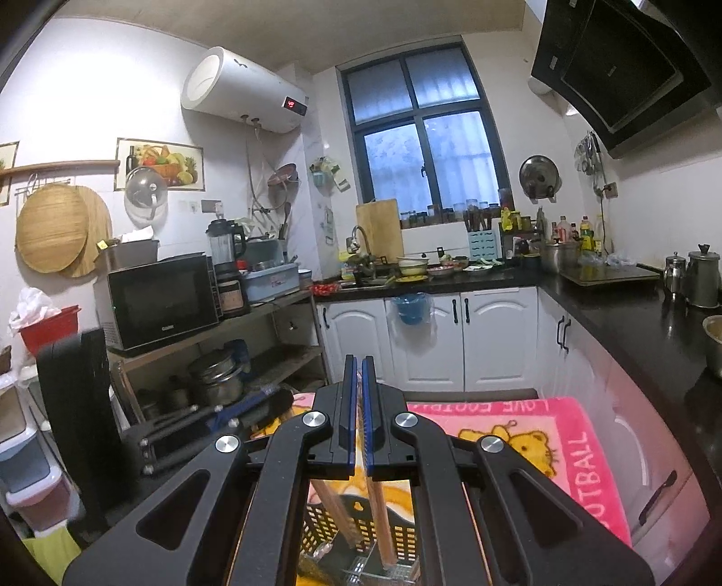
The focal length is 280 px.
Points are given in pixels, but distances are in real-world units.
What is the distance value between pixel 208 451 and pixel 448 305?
54.67 inches

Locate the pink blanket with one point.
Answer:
(587, 455)

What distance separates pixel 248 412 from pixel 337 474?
108 mm

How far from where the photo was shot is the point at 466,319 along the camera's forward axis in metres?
1.331

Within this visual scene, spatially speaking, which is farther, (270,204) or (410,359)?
(270,204)

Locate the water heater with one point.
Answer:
(246, 90)

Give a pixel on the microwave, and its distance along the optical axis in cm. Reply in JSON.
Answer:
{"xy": [158, 307], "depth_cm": 75.1}

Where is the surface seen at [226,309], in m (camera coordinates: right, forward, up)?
(-0.562, 1.089, -0.058)

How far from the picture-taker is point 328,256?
201.3 centimetres

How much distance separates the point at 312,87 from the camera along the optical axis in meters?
1.884

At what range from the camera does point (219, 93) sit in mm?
1038

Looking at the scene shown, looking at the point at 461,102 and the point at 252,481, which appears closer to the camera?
the point at 252,481

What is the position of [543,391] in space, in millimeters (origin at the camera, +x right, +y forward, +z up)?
(893, 1065, -458)

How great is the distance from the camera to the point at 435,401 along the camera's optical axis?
59.21 inches

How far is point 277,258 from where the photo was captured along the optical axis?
1615 millimetres

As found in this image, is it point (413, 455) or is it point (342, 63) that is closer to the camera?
point (413, 455)

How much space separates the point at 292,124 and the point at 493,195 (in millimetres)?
1517

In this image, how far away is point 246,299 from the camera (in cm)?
117.8

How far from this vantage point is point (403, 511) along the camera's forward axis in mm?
345

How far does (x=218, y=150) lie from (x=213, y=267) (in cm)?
92.5
